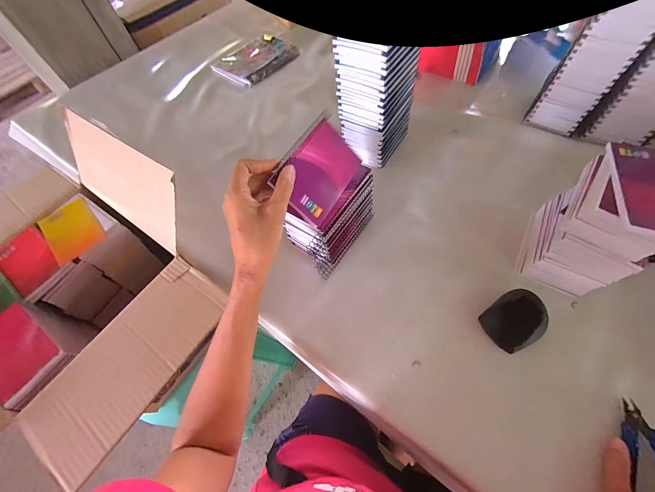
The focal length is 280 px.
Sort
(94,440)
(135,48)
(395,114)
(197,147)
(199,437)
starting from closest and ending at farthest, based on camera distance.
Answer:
1. (199,437)
2. (94,440)
3. (395,114)
4. (197,147)
5. (135,48)

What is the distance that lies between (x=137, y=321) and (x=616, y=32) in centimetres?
85.2

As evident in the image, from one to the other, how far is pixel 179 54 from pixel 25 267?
2.193 ft

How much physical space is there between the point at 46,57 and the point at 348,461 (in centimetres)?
120.0

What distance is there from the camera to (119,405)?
1.108 feet

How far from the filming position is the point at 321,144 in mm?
354

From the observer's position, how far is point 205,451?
291mm

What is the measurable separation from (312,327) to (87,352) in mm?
312

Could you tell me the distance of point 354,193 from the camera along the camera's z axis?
0.40 meters

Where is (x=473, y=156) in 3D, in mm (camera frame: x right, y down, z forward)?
(305, -186, 571)

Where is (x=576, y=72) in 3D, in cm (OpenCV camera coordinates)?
(44.2, -30.7, 48.7)

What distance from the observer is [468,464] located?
0.33 meters

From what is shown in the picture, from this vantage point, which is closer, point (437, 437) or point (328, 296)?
point (437, 437)

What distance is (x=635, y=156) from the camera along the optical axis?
320 millimetres

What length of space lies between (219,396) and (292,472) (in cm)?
16.7

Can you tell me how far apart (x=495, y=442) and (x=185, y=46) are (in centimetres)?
110.3

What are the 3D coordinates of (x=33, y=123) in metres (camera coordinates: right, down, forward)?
(-0.698, -0.290, 0.655)

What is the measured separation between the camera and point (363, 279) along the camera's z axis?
1.444 ft

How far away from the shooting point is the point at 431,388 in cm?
36.4

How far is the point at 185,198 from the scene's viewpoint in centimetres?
52.2

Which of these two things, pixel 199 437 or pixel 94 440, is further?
pixel 94 440

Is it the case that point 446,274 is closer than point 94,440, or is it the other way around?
point 94,440

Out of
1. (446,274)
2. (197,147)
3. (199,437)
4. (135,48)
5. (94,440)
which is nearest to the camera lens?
(199,437)
